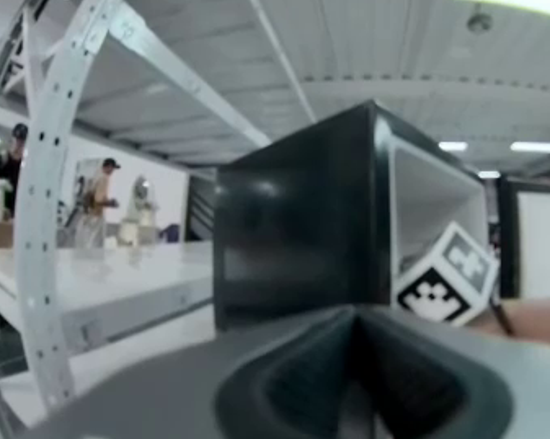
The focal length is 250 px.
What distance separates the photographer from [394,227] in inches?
6.58

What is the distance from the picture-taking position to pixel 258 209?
0.294 meters

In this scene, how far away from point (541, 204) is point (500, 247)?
0.524 feet

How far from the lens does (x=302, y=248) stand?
0.223 m

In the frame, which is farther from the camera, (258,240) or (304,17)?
(304,17)

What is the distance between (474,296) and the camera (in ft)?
0.496

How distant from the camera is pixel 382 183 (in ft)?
0.533

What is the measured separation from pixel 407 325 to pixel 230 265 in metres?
0.302

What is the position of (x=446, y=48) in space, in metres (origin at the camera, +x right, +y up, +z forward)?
(1.530, 1.637, 1.591)

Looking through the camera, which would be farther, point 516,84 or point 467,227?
point 516,84

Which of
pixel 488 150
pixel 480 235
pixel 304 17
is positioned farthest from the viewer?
pixel 488 150

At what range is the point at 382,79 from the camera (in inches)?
92.49

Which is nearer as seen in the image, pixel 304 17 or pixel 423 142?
pixel 423 142

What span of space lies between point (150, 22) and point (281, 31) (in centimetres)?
158.8

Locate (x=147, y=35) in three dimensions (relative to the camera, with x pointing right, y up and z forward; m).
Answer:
(-0.227, 0.283, 0.338)

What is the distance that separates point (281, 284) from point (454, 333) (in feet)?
0.643

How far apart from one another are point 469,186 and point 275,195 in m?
0.343

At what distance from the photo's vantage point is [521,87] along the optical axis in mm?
1686

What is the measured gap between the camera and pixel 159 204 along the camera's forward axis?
3.759 m

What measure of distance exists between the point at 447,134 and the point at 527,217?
13.051 ft

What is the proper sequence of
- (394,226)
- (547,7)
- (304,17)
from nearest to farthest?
(394,226) < (547,7) < (304,17)

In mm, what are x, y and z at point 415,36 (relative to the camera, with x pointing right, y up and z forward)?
(1162, 1652, 1582)

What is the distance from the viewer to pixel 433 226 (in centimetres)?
45.4
